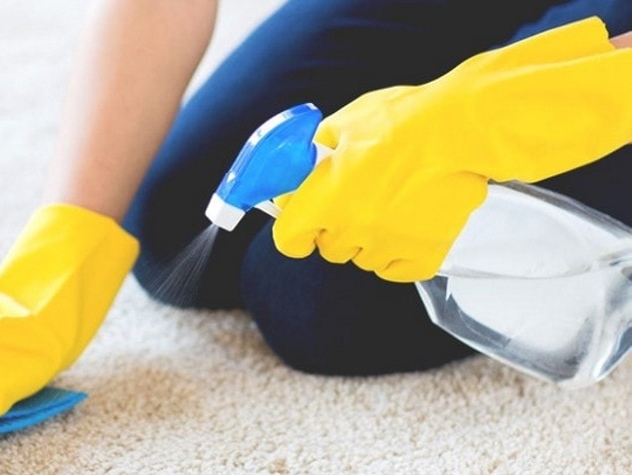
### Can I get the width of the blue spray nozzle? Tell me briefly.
Around 3.9 cm across.

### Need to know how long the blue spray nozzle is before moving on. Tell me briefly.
9.0 cm, roughly.

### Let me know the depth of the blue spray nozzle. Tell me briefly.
104.8 cm, roughly.

